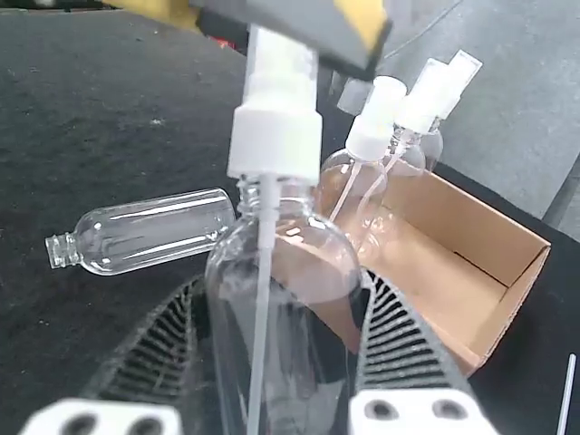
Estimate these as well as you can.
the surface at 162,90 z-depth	44.6 centimetres
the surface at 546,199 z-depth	59.1 centimetres
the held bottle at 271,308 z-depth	11.0 centimetres
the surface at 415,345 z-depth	9.9 centimetres
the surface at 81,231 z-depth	24.8 centimetres
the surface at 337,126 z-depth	49.3 centimetres
